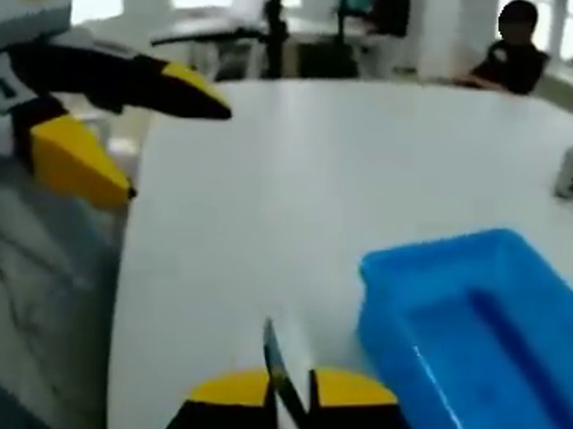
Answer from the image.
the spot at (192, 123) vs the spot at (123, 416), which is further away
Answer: the spot at (192, 123)
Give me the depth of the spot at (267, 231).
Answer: 28.7 centimetres
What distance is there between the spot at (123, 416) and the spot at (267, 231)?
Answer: 18.2 centimetres
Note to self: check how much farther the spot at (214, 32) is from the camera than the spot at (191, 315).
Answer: 47.8 centimetres
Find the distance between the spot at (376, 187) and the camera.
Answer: 35.3 centimetres
